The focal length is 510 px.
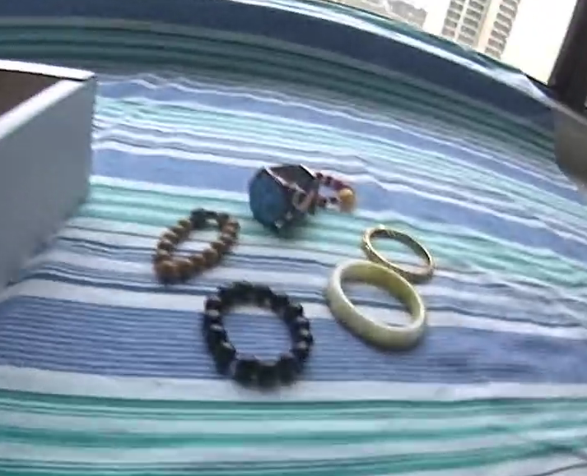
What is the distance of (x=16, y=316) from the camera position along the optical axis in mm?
247

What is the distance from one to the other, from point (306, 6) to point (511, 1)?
538 millimetres

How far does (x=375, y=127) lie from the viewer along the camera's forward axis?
71.6cm

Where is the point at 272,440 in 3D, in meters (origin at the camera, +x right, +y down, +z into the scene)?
(-0.008, 0.101, 0.241)

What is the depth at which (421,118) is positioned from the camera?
32.94 inches

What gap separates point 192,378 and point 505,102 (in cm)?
86.7

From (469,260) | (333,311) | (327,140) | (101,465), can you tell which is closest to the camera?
(101,465)

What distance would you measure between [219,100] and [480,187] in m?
0.356

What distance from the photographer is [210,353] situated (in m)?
0.277

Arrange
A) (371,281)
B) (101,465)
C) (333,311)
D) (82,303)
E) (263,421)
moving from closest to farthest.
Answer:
(101,465)
(263,421)
(82,303)
(333,311)
(371,281)

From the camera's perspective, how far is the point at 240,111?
609 mm

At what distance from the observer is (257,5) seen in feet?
2.280

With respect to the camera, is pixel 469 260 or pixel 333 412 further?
pixel 469 260

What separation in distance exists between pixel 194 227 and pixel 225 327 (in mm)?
104

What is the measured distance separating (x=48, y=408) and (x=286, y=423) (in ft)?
0.402

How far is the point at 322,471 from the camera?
0.770ft

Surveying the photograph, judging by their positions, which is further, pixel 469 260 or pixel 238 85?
pixel 238 85

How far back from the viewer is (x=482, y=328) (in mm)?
387

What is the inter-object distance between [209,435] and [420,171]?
0.474 metres

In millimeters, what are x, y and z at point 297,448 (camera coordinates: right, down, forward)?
(5, 105, 241)

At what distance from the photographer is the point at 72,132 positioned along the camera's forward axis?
31.2cm

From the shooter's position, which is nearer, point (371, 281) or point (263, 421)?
point (263, 421)

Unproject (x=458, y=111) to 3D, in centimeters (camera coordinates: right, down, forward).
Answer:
(30.6, -23.7, 87.1)
